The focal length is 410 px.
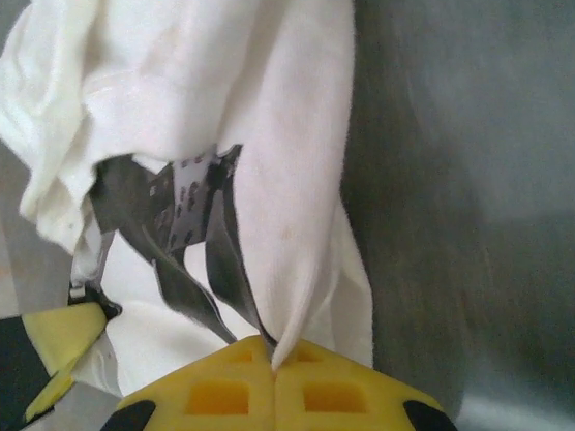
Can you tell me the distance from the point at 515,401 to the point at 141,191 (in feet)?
0.413

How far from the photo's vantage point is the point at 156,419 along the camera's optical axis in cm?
6.0

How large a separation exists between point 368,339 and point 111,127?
0.381 ft

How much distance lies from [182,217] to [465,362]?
0.086m

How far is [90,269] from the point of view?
21.3 cm

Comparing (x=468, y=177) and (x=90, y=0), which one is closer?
(x=468, y=177)

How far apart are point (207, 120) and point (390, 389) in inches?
3.31

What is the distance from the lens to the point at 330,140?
0.087 m

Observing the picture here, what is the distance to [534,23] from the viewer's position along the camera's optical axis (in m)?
0.076

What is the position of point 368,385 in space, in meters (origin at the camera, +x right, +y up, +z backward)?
(0.014, -0.029, -0.070)

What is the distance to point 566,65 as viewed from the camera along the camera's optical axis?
0.074 meters

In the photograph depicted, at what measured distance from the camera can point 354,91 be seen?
4.24 inches

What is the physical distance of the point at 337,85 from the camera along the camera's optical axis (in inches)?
3.53

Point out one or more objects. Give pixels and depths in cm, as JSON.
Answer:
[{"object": "t-shirt", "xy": [254, 73], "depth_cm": 10.4}]

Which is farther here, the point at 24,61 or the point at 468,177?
the point at 24,61

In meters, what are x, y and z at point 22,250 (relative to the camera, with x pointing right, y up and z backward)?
(-0.328, -0.043, -0.489)

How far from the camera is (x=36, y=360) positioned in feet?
0.671

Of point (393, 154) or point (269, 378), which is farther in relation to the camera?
point (393, 154)
